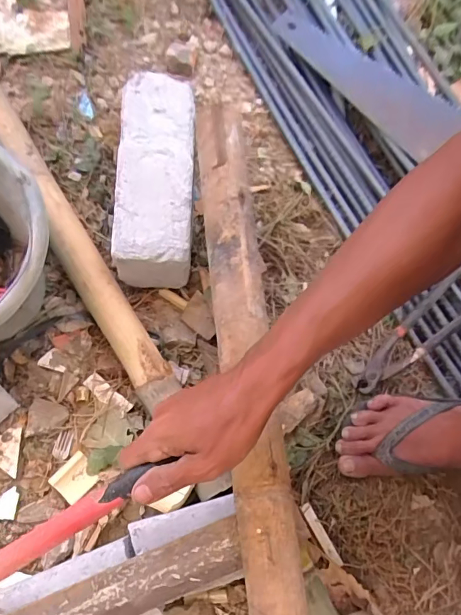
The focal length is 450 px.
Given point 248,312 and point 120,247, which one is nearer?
point 248,312

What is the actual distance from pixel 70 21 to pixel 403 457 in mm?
829

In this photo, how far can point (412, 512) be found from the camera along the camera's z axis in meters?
0.566

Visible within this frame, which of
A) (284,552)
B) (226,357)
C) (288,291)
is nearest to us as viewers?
(284,552)

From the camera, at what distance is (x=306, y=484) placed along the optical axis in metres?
0.574

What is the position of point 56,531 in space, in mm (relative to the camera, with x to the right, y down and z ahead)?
(-137, 177, 313)

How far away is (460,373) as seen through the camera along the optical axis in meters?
0.641

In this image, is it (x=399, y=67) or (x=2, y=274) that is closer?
(x=2, y=274)

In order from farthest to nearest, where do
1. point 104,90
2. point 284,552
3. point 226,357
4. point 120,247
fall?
point 104,90, point 120,247, point 226,357, point 284,552

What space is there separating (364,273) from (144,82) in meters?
0.462

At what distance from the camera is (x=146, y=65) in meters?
0.808

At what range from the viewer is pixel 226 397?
34.2 cm

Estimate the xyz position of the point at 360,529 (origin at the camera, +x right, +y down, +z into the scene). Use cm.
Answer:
(16.8, 28.8, 54.5)

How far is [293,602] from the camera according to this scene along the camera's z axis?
0.397 meters

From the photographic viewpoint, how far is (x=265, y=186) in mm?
737

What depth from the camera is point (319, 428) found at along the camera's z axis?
0.613 metres

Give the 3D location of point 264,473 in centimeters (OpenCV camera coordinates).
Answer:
(3.6, 17.3, 44.2)

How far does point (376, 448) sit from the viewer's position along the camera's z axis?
0.570m

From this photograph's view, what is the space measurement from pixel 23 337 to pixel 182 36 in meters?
0.568

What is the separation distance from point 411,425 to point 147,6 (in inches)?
31.00

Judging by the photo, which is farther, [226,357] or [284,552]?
[226,357]

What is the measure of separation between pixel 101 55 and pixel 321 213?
0.434 m

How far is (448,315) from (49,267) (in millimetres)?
571
